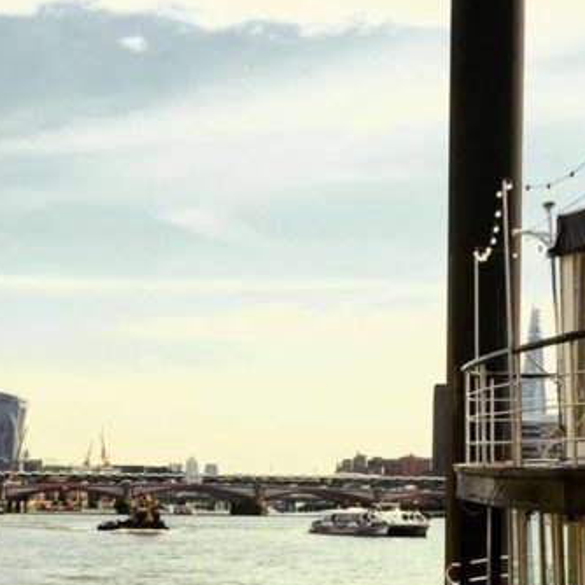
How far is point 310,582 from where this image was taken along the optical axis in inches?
2579

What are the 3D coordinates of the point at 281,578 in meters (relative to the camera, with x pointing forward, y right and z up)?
(67.91, -0.56, -14.13)

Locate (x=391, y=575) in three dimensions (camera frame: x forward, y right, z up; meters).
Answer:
(73.32, 5.26, -15.05)

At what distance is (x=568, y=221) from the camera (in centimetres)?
1441

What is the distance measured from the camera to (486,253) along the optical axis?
593 inches

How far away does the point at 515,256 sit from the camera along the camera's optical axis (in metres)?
15.9

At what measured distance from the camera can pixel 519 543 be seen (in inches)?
513

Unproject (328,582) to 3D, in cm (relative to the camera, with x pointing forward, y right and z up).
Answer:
(6565, 171, -1382)

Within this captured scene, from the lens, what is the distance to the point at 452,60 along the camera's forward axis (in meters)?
16.8

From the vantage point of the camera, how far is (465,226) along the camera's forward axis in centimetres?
1597

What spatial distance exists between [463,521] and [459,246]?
312 cm

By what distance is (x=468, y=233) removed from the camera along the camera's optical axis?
1591cm

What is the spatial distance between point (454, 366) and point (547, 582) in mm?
4099

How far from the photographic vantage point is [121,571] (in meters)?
69.9
